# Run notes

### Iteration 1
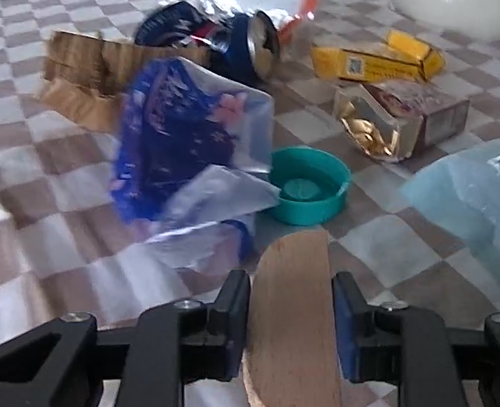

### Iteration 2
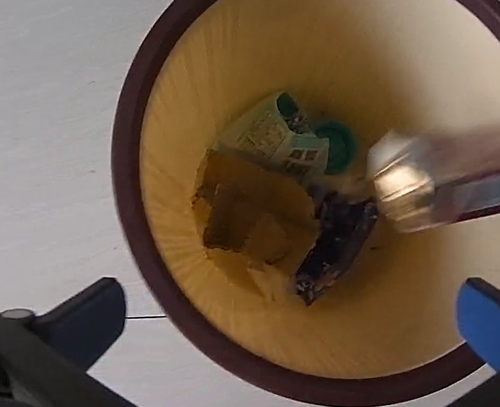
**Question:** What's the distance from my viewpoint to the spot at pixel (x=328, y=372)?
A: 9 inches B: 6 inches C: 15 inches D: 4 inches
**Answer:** A: 9 inches

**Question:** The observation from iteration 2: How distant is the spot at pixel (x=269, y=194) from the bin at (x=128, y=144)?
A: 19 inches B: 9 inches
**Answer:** B: 9 inches

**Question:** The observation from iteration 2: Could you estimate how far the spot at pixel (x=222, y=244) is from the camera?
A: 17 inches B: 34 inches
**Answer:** A: 17 inches

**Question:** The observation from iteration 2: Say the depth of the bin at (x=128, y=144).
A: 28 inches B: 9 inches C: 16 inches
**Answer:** B: 9 inches

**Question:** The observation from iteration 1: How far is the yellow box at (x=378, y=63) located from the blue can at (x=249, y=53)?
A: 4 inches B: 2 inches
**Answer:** A: 4 inches

